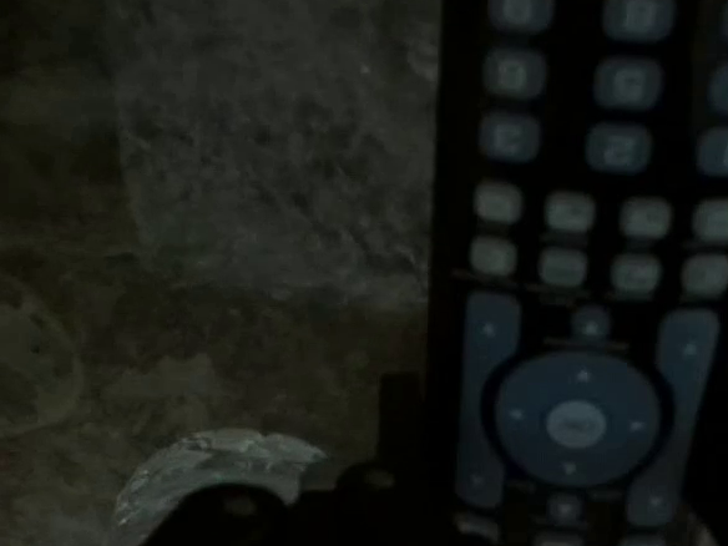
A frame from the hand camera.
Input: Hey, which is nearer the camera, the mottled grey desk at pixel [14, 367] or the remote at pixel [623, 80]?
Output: the remote
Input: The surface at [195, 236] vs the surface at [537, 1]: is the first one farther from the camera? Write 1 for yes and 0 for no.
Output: 1
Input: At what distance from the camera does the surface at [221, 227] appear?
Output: 19.2 centimeters
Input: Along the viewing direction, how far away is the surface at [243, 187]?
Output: 18.7 centimeters
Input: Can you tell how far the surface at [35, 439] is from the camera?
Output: 22.1 centimeters
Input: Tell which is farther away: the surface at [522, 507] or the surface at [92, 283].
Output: the surface at [92, 283]
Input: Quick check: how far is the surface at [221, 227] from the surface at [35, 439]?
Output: 7.6 centimeters
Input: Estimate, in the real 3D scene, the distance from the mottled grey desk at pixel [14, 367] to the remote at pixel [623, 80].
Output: 15.5 centimeters
